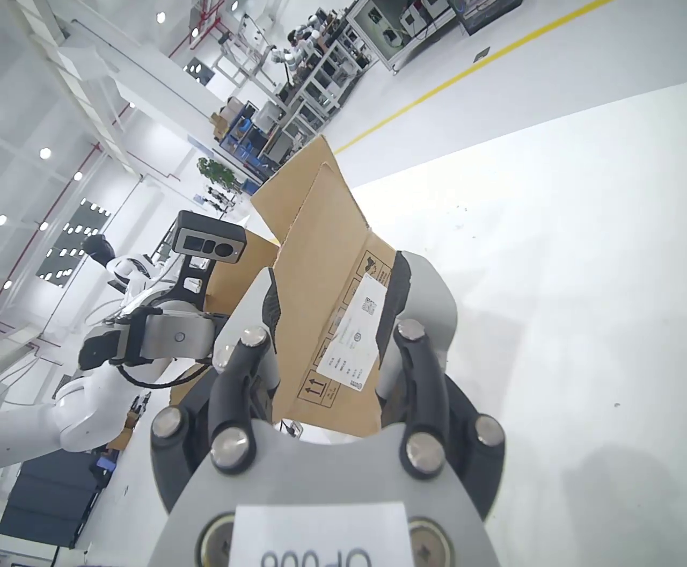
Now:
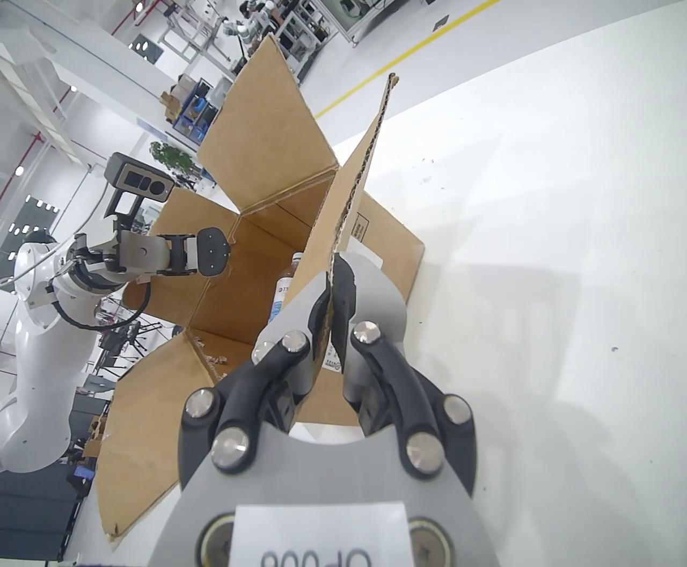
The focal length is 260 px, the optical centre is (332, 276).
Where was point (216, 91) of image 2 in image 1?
[261, 113]
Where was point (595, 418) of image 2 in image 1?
[596, 464]
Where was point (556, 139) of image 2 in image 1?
[582, 204]
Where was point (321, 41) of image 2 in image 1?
[362, 67]
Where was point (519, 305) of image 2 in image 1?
[538, 355]
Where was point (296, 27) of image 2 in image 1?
[339, 54]
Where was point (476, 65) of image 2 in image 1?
[515, 98]
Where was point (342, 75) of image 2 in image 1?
[380, 101]
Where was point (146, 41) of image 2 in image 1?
[199, 63]
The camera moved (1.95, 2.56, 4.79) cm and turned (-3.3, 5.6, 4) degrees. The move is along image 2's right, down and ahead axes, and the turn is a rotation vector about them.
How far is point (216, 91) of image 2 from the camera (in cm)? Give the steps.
In image 1: (261, 113)
Lens distortion: too large to triangulate
Depth ≈ 490.7 cm
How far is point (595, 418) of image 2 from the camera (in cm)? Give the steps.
In image 1: (596, 464)
Lens distortion: too large to triangulate
Depth ≈ 16.3 cm
